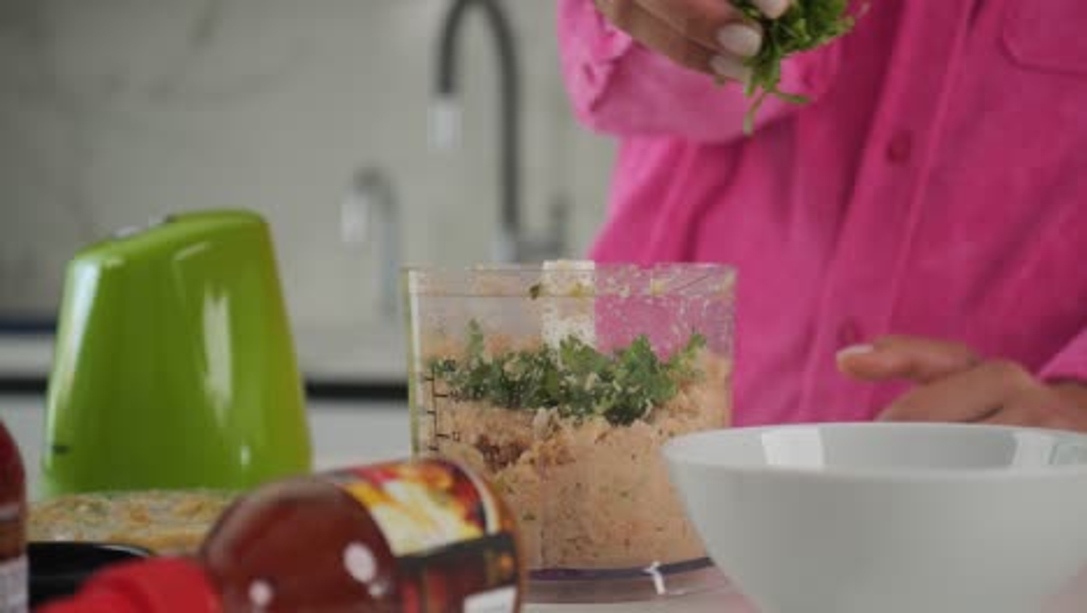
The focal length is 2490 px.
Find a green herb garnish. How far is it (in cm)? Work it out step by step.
Position in the image: (570, 377)
Endpoints: (433, 374), (700, 377)
Size in pixels = sqrt((700 - 433)**2 + (377 - 374)**2) = 267 px
Actual size ~ 9.8 cm
Distance from the camera = focal length * actual size / size in pixels = 2490 * 9.8 / 267 = 91.4 cm
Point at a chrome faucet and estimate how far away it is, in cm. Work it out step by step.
Position in the image: (377, 226)
Endpoints: (363, 168), (393, 316)
Size in pixels = sqrt((393 - 363)**2 + (316 - 168)**2) = 151 px
Actual size ~ 16.6 cm
Distance from the camera = focal length * actual size / size in pixels = 2490 * 16.6 / 151 = 273.7 cm
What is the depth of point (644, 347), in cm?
92.3
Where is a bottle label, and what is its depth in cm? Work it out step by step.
Position in the image: (423, 505)
Endpoints: (330, 477), (500, 521)
Size in pixels = sqrt((500 - 330)**2 + (521 - 477)**2) = 176 px
Actual size ~ 5.3 cm
Distance from the camera = focal length * actual size / size in pixels = 2490 * 5.3 / 176 = 75.0 cm
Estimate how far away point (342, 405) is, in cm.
218.6
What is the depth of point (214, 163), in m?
2.791
